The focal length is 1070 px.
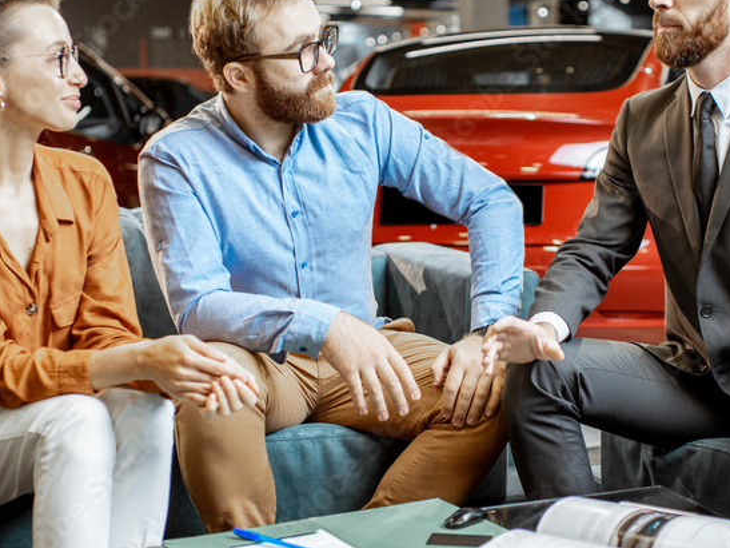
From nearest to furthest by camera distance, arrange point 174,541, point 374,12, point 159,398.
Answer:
1. point 174,541
2. point 159,398
3. point 374,12

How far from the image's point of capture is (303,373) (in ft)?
6.68

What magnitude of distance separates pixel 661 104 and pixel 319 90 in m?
0.66

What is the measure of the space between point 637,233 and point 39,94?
1138mm

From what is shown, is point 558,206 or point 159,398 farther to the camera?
point 558,206

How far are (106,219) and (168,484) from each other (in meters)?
0.52

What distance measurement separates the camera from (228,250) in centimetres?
205

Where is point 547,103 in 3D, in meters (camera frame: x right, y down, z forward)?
(0.57, -0.53, 3.33)

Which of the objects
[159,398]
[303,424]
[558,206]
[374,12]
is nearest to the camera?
[159,398]

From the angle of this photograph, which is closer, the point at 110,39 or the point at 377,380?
the point at 377,380

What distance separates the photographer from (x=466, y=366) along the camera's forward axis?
1.88 m

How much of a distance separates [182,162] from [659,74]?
6.79ft

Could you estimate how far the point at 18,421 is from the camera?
5.39 ft

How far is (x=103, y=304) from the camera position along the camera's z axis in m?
1.90

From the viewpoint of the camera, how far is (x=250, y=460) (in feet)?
5.82

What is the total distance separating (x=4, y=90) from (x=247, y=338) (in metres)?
0.58

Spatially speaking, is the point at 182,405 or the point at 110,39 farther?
the point at 110,39

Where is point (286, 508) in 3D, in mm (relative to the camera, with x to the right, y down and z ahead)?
(-144, 432, 1983)

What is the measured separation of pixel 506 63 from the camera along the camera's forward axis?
3.97 m

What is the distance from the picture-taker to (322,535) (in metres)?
1.38

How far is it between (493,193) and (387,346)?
19.9 inches

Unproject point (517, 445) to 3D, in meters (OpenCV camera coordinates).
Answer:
(0.27, 0.30, 1.87)

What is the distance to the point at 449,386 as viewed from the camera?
6.13 feet
